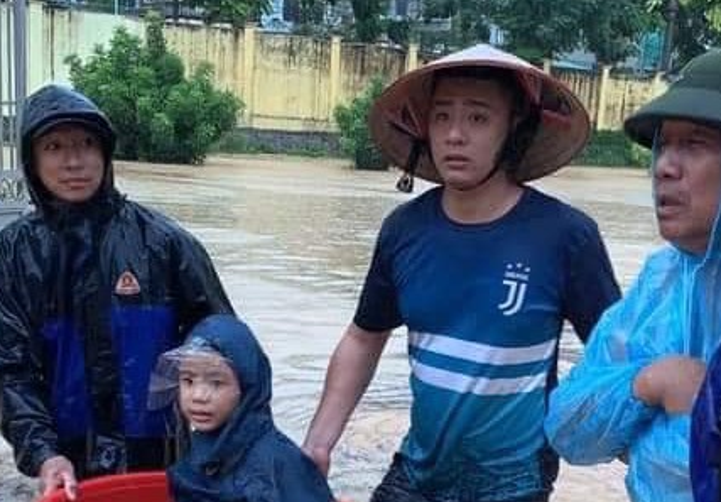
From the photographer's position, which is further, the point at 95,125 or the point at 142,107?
the point at 142,107

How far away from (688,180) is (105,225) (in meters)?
2.09

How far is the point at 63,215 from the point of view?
3.67 meters

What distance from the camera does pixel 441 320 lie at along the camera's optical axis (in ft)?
11.3

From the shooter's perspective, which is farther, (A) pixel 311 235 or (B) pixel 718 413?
(A) pixel 311 235

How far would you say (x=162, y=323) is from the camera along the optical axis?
369 centimetres

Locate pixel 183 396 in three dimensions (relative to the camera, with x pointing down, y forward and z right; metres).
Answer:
(0.41, 3.14, -0.50)

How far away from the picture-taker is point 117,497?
142 inches

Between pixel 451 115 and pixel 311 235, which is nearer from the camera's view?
pixel 451 115

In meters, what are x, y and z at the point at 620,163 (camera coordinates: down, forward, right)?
(-2.69, 35.21, 7.98)

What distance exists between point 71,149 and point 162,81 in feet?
71.2

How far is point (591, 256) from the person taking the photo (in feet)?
11.1

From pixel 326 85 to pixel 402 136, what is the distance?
28.3m

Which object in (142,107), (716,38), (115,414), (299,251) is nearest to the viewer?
(115,414)

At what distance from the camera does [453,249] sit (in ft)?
11.2

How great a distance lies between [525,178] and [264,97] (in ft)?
90.5

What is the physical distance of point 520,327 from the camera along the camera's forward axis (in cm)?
339

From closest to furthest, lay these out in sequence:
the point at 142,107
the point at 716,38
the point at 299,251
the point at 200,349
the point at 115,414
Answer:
the point at 200,349, the point at 115,414, the point at 299,251, the point at 142,107, the point at 716,38

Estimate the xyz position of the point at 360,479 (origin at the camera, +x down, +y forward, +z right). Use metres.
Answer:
(1.00, 4.93, 0.00)

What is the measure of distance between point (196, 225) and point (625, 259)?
503 centimetres

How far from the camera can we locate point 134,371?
12.0 feet

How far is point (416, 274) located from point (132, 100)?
21.5m

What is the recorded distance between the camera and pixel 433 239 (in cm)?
346
